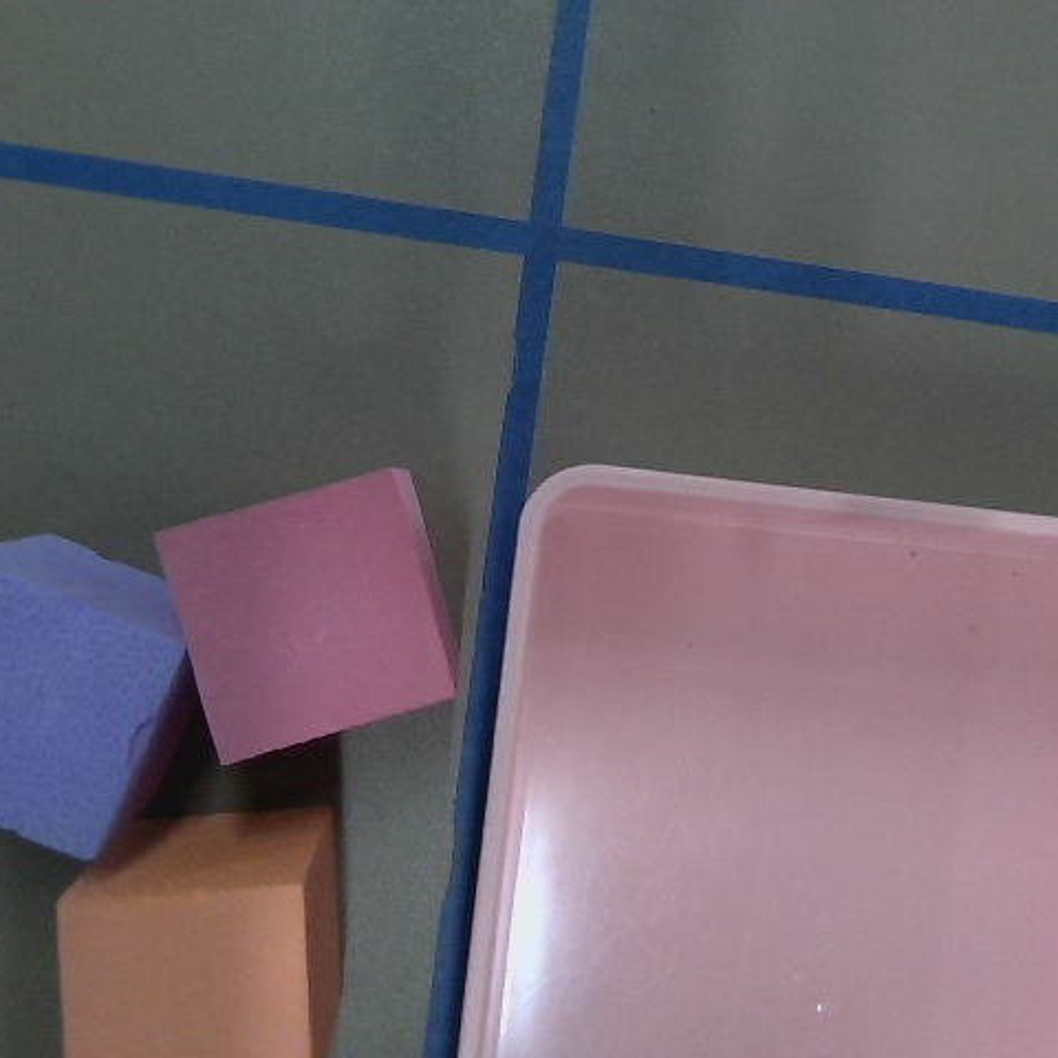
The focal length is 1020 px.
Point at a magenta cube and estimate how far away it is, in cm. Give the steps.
Pixel: (305, 613)
Opposite edges: (281, 499), (344, 729)
Size in the image = sqrt((344 - 281)^2 + (729 - 499)^2) = 238 px
Real size ≈ 5.9 cm
Depth = focal length * real size / size in the image = 1020 * 5.9 / 238 = 25.3 cm
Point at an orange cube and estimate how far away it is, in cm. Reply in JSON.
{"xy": [206, 937], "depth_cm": 25.3}
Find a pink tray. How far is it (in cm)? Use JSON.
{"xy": [856, 774], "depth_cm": 32.5}
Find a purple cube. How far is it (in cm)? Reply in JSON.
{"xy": [29, 695], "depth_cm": 24.6}
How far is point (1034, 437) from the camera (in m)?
0.325
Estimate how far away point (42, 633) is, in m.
0.245
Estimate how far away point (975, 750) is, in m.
0.328
